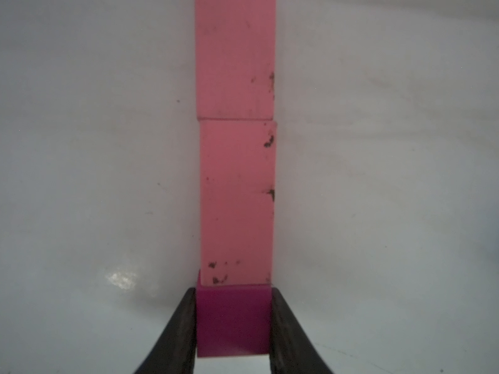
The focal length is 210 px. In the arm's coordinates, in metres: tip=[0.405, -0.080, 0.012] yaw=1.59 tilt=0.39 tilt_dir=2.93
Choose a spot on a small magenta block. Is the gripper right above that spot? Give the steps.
Small magenta block: pixel (233, 318)
Where the gripper would land: (233, 301)
Gap right in the picture ≈ -0.002 m
Gap up in the picture ≈ 0.003 m
Picture right, in the arm's axes = (cos(yaw), sin(yaw)) = (cos(1.59), sin(1.59)) = (-0.019, 1.000)
Picture up, in the arm's axes = (-sin(yaw), cos(yaw)) = (-1.000, -0.019)
Move = gap right × picture right + gap up × picture up = -0.002 × (-0.019, 1.000) + 0.003 × (-1.000, -0.019) = (-0.003, -0.002) m
Target = tip + move = (0.405, -0.080) + (-0.003, -0.002) = (0.402, -0.082) m
Distance to move = √((-0.003)² + (-0.002)²) = 0.004 m
Lined up (within 0.02 m)? 0.004 < 0.02, so yes
